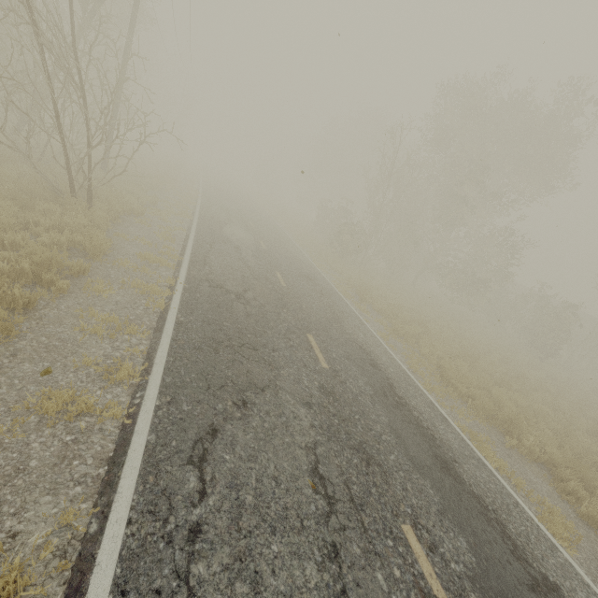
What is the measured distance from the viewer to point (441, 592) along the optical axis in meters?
3.56

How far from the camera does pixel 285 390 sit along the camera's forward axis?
19.0ft

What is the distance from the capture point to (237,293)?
9008 mm

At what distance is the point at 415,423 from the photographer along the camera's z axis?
268 inches

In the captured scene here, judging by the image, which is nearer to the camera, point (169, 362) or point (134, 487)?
point (134, 487)

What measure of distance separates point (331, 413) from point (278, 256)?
1098 cm

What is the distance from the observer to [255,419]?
15.8 feet

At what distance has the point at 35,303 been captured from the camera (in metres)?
5.09

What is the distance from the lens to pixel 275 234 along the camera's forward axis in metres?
21.6

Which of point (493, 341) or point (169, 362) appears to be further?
point (493, 341)

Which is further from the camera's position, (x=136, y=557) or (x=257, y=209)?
(x=257, y=209)

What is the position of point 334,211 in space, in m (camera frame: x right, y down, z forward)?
(3.73, -9.05, 30.97)

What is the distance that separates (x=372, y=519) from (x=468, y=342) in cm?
1596

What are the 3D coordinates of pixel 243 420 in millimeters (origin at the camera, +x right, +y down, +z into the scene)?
(-873, 1900, 4695)

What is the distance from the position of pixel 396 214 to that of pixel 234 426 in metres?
24.9

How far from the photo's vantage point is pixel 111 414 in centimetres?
396

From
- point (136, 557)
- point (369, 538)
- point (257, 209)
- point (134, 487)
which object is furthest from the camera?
point (257, 209)

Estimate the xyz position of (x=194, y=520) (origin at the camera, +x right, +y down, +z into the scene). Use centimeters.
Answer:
(-111, 237, 319)

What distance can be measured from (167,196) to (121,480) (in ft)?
58.0

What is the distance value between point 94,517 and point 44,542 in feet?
1.25

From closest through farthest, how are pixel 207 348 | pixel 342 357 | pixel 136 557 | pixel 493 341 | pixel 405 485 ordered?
pixel 136 557 → pixel 405 485 → pixel 207 348 → pixel 342 357 → pixel 493 341
